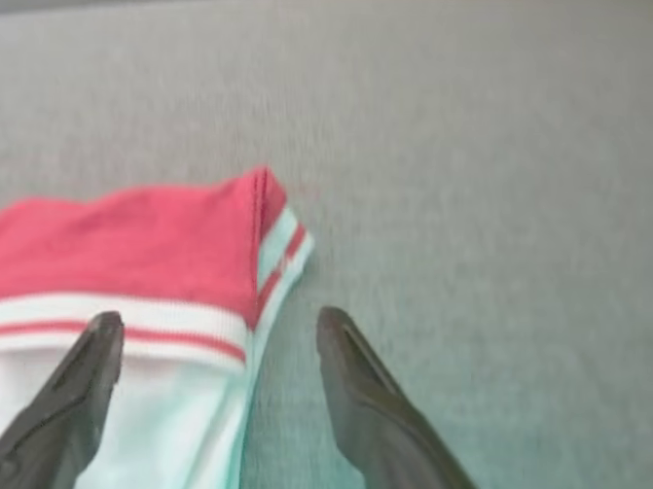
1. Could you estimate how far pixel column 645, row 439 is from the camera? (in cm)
14.1 centimetres
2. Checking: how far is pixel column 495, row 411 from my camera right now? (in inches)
5.5 inches
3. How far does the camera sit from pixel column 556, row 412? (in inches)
5.6 inches
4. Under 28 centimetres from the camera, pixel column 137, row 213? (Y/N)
Y
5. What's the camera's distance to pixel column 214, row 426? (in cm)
11.5 centimetres
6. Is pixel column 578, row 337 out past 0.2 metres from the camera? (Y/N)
N
